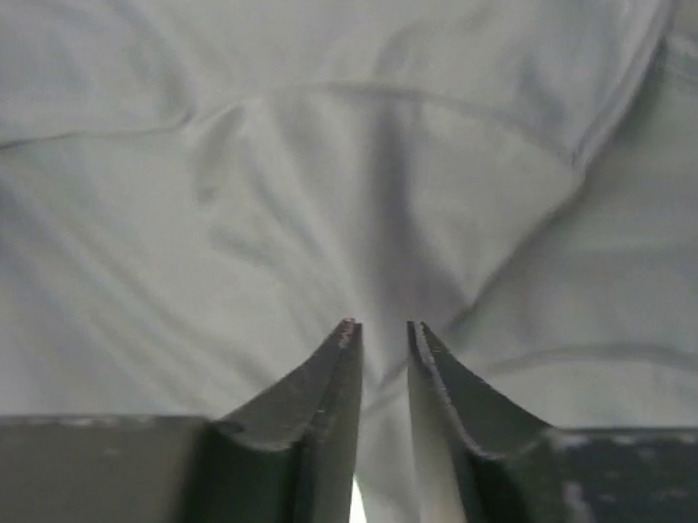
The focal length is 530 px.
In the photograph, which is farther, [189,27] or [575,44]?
[189,27]

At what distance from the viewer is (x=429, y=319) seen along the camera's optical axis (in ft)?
0.753

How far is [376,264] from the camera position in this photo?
234mm

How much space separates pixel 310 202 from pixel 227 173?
4.7 cm

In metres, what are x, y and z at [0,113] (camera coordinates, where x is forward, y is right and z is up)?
(0.326, -0.206, 0.088)

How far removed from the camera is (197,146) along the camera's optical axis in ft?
0.858

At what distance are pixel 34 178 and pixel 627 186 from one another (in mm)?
327

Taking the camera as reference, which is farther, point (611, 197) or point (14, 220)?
point (14, 220)

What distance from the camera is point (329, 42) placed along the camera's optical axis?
0.212 m

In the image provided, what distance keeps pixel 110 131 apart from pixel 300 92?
0.397 feet

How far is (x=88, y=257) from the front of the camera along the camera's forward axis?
1.079ft

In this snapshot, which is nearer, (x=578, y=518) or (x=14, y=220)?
(x=578, y=518)

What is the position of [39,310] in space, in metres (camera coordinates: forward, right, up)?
(0.376, -0.213, -0.034)

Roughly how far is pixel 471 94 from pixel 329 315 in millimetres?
120

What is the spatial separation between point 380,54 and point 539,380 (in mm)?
147

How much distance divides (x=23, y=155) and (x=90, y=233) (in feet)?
0.210

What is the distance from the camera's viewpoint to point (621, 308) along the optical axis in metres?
0.189

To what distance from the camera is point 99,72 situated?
0.908 feet

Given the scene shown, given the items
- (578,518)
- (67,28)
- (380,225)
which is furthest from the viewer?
(67,28)

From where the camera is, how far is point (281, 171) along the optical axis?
0.796 ft

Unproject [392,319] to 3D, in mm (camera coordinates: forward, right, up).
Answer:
(236, 20, -26)

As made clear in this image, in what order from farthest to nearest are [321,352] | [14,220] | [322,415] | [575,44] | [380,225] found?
[14,220]
[380,225]
[575,44]
[321,352]
[322,415]

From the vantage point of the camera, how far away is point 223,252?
27.1 centimetres
